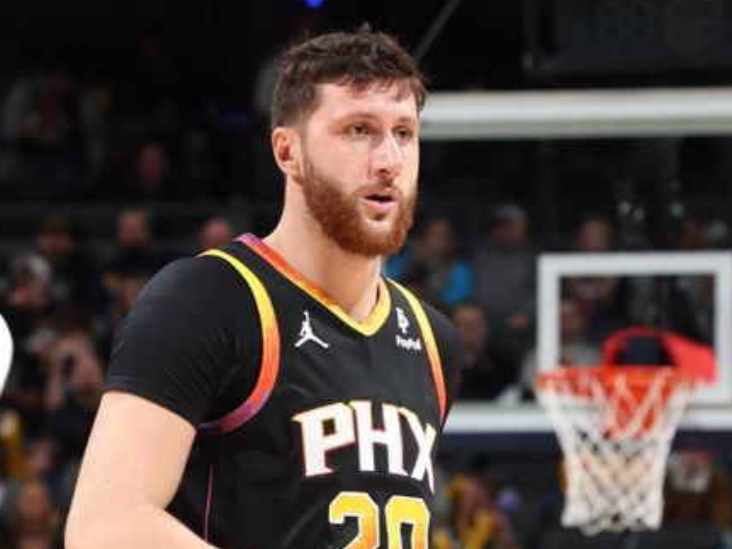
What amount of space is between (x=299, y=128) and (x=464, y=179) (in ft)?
47.0

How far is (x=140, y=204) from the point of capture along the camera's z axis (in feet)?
109

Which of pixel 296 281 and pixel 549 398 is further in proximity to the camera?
pixel 549 398

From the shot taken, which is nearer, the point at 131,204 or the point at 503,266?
the point at 503,266

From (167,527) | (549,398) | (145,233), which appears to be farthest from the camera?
(145,233)

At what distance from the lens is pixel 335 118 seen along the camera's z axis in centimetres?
795

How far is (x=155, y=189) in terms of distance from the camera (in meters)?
33.2

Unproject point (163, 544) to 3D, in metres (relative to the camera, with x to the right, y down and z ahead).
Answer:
(-0.31, 0.42, 7.00)

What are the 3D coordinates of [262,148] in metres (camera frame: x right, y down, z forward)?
(-0.77, -0.93, 33.86)

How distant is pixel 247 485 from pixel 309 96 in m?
0.74

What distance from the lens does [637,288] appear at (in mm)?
17027

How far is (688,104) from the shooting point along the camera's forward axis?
16731mm

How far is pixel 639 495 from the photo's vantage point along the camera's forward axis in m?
16.6

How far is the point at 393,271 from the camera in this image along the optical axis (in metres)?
19.3

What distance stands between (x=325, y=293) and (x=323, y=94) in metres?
0.36

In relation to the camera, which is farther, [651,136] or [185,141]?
[185,141]

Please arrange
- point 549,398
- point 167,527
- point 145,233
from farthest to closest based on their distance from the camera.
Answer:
point 145,233 > point 549,398 > point 167,527

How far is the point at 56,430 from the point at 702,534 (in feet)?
14.6

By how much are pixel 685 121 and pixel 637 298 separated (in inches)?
27.6

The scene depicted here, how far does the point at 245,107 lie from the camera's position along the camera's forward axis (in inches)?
1484

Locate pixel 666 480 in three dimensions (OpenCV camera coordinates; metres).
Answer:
(1.64, 1.12, 24.88)

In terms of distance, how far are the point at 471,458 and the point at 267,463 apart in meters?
18.6

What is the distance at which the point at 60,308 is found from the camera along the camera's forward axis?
29.0 metres
